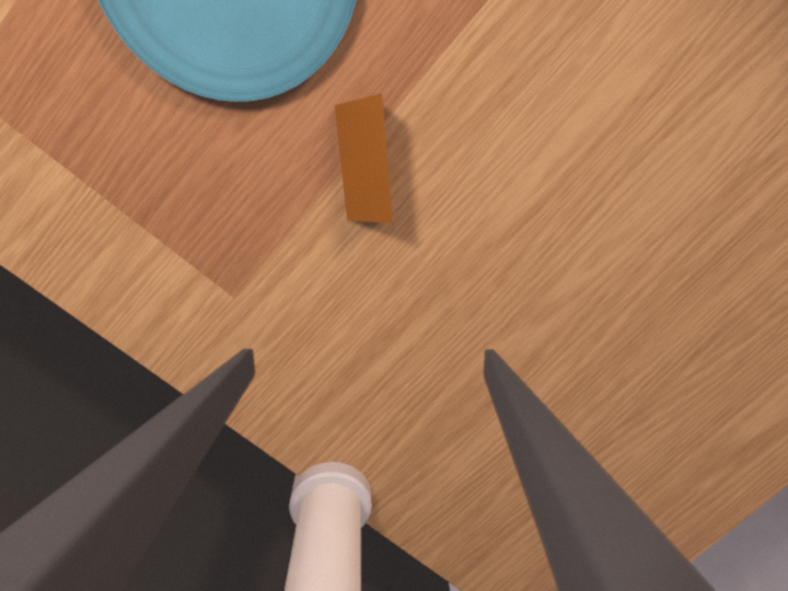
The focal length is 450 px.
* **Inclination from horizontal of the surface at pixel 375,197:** 52°
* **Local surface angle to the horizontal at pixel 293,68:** 19°
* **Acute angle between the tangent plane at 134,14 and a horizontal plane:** 17°
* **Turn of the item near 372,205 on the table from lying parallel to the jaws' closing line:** 86°
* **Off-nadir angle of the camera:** 16°
